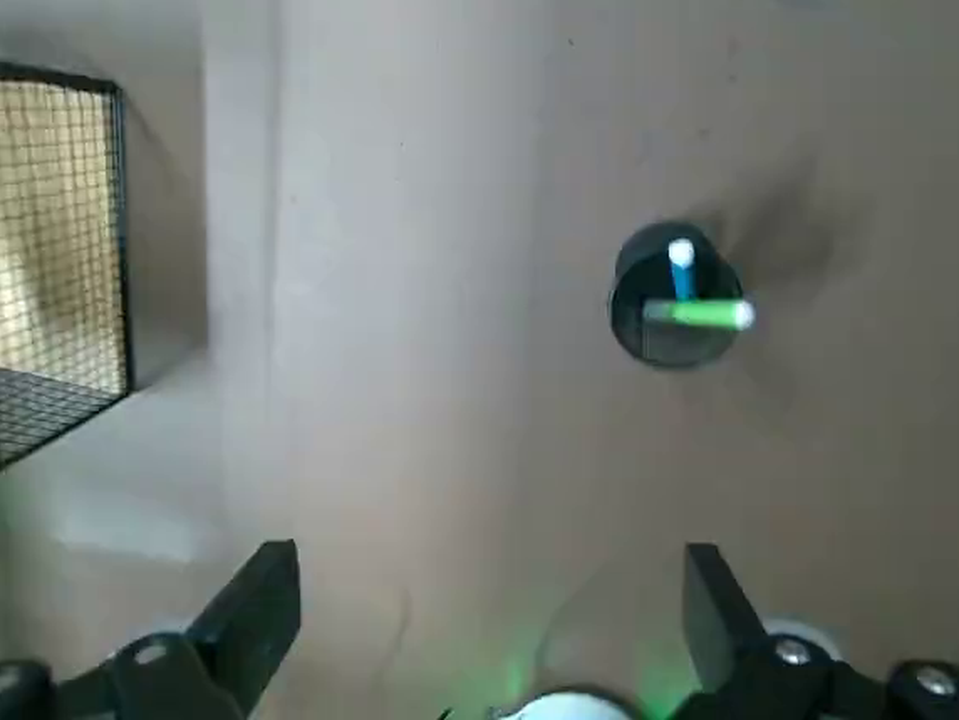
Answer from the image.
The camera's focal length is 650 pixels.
How much approach distance remains between the fingertips and the green marker located at (x=731, y=316)? Reply in plain English.
Answer:
The axial distance from the jaws to the green marker located at (x=731, y=316) is 26.9 cm.
to reach the blue marker located at (x=683, y=254) the gripper should move how much each direction in its frame
Reply in plain English.
Answer:
For the jaws to reach the blue marker located at (x=683, y=254), they need to travel 10.3 cm right, 6.6 cm up and 26.0 cm forward.
Should the TCP slide left or right to align with the green marker located at (x=731, y=316)? Reply in plain English.
Answer:
The green marker located at (x=731, y=316) is positioned to the gripper's right.
up or down, gripper frame, gripper line to the green marker located at (x=731, y=316), how far
Reply in plain English.
Answer:
In the eye-in-hand camera, the up/down gap between the gripper's aim and the green marker located at (x=731, y=316) is 2.6 cm up.
